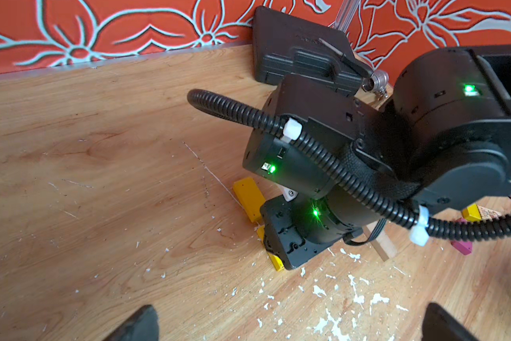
The gripper tips — how far from the yellow block at (250, 196), in cm?
Answer: Measured at the fingertips, my distance to the yellow block at (250, 196) is 28.9 cm.
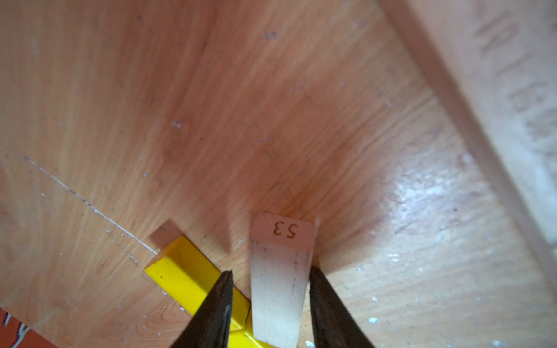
The gripper tips — how far from the plain wood block at (283, 237), in cm?
Answer: Measured at the fingertips, my distance to the plain wood block at (283, 237) is 3.0 cm.
